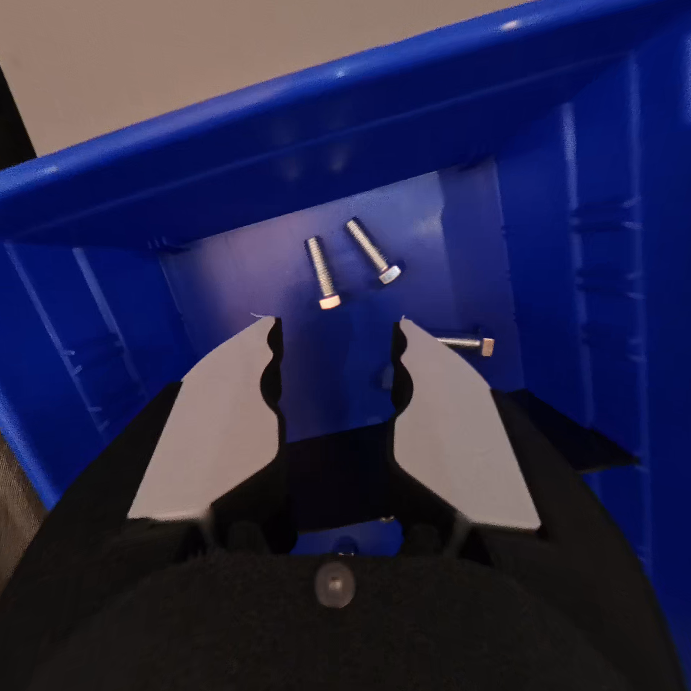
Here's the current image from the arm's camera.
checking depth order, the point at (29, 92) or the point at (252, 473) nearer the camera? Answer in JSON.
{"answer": "point at (252, 473)"}
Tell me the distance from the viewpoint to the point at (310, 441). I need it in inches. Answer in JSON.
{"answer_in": 8.3}
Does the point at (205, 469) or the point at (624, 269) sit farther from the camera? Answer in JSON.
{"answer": "point at (624, 269)"}
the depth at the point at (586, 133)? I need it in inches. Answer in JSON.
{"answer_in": 4.7}
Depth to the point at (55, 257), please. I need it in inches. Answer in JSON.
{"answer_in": 5.0}
